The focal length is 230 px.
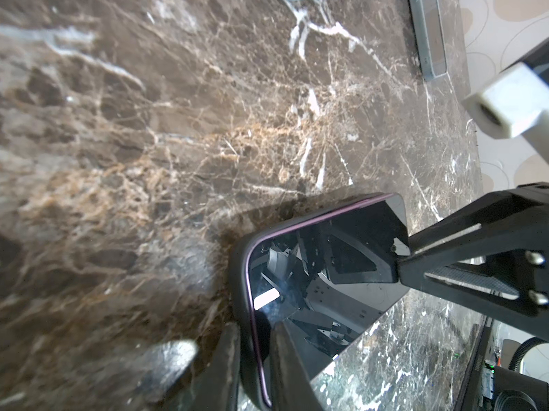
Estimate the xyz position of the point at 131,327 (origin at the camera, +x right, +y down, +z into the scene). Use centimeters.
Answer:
(-4.8, 3.8, 7.3)

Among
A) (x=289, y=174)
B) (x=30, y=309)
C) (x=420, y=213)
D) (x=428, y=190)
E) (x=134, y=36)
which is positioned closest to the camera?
(x=30, y=309)

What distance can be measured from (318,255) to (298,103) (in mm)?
82

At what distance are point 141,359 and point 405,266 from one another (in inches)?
6.36

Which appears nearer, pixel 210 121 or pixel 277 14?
pixel 210 121

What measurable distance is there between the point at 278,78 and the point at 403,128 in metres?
0.17

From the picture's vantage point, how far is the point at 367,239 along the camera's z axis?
14.8 cm

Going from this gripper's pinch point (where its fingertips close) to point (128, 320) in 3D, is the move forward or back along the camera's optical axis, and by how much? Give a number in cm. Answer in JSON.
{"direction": "back", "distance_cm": 2.1}

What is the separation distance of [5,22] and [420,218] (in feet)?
1.02

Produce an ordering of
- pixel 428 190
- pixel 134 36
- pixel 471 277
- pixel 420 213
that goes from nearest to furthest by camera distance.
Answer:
1. pixel 134 36
2. pixel 471 277
3. pixel 420 213
4. pixel 428 190

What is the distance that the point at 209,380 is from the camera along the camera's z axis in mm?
64

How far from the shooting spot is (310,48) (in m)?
0.15

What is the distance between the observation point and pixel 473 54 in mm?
531

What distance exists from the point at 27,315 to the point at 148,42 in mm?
90

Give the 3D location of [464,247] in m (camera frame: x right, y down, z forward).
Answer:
(0.111, 0.023, 0.147)

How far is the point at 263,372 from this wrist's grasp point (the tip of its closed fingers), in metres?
0.01

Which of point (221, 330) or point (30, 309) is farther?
point (221, 330)

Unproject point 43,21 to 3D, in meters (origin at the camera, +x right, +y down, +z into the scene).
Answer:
(-0.068, -0.051, 0.062)

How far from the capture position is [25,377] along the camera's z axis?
0.182 ft

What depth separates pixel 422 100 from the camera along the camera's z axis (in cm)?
28.8

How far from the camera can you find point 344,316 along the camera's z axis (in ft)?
0.42

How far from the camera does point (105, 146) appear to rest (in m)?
0.07

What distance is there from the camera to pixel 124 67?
75 mm

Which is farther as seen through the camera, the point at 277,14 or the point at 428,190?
the point at 428,190

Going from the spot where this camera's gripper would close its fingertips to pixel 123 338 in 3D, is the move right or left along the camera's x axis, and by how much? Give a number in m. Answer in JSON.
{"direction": "left", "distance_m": 0.040}

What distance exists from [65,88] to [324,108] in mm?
134

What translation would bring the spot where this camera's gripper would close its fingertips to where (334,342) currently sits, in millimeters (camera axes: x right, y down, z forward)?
(40, 16, 29)
